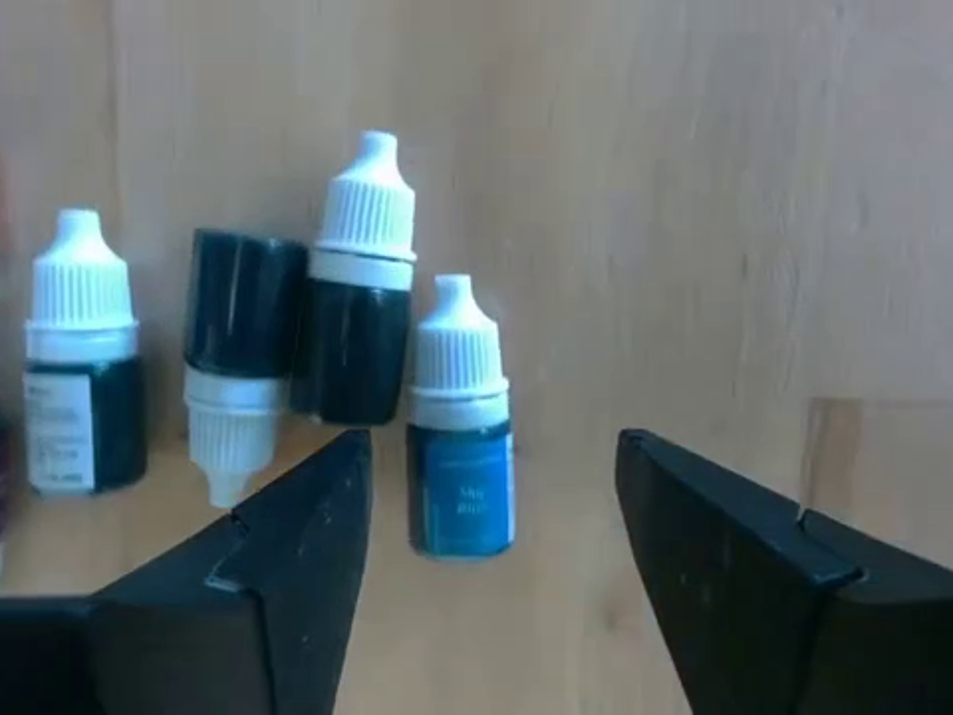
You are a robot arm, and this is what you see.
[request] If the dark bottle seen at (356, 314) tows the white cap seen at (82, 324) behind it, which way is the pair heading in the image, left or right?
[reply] right
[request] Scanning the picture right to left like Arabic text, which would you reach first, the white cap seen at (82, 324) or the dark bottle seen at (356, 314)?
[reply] the dark bottle
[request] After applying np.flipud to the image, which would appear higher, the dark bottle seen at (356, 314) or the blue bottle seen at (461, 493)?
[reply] the blue bottle
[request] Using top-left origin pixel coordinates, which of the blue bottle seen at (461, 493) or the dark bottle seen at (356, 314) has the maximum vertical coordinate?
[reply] the blue bottle
